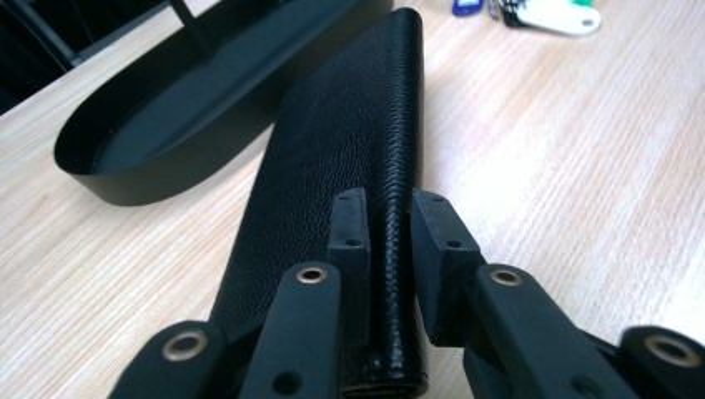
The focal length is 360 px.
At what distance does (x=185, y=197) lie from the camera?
223mm

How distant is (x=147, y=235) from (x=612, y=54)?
11.01 inches

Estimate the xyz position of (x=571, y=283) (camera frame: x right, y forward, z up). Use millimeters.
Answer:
(79, 130, -30)

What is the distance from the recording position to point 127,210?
231 millimetres

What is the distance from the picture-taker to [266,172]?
183 mm

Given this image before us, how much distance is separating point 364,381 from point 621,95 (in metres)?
0.184

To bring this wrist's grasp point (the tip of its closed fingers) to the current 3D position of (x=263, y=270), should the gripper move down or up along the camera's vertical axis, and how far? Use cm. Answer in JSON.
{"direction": "down", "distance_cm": 1.8}

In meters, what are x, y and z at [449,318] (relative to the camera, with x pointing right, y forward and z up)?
(0.021, 0.078, -0.026)

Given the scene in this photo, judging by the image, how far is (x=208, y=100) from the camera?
0.952ft

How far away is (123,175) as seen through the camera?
0.207 metres

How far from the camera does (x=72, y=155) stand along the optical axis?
0.256m

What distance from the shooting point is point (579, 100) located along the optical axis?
0.180m

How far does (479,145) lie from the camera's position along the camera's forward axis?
0.595 ft

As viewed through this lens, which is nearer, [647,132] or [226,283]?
[226,283]

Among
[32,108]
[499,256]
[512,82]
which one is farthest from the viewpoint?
[32,108]

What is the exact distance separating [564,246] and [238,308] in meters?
0.122

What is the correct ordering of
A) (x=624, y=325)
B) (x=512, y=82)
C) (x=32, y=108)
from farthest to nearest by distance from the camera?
(x=32, y=108) → (x=512, y=82) → (x=624, y=325)

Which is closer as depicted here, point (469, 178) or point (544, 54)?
point (469, 178)

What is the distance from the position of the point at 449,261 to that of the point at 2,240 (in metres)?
0.317

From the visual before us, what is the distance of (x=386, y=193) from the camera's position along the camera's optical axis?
117mm

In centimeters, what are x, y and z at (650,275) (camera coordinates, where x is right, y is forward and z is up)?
(10.3, 12.4, -2.6)

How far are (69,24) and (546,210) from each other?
6.428 ft

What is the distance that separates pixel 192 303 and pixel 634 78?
0.799 ft

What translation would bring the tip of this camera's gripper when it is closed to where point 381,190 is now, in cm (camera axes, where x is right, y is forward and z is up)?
(0.0, 0.6, 1.1)

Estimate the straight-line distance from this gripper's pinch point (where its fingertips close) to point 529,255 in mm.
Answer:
67

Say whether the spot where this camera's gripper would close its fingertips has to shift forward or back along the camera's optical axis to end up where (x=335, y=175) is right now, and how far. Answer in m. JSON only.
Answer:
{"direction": "forward", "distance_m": 0.038}

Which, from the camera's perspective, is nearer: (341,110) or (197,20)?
(341,110)
